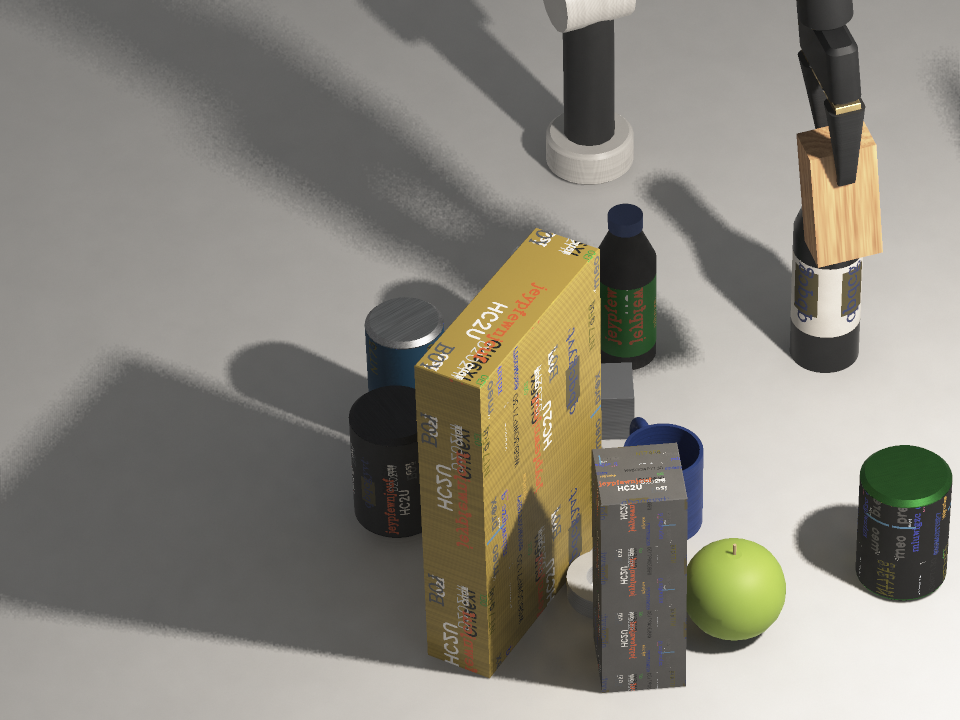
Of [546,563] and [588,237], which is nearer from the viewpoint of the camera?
[546,563]

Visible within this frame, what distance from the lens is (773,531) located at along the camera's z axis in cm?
341.9

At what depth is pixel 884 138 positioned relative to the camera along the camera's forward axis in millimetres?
3820

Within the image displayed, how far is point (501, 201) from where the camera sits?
3.763 metres

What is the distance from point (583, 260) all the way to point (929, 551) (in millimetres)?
379

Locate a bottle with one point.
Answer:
(627,290)

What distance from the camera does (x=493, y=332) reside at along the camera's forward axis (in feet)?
10.324

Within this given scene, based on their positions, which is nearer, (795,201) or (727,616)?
(727,616)

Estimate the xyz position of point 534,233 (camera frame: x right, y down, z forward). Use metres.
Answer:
(0.043, -0.099, 3.237)

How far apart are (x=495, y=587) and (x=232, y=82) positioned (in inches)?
32.89

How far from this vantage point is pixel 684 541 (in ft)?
10.438

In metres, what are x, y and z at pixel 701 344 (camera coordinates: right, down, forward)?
(0.193, -0.014, 3.603)

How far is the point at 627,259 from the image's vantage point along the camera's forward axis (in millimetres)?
3507

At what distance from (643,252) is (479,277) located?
0.220 meters

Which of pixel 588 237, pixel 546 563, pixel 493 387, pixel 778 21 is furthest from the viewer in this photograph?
pixel 778 21

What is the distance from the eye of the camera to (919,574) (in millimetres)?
3331

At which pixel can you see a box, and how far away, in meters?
[509,449], 3.185 meters

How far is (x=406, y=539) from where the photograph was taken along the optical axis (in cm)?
342.3

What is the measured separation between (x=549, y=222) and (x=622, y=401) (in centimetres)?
30.6
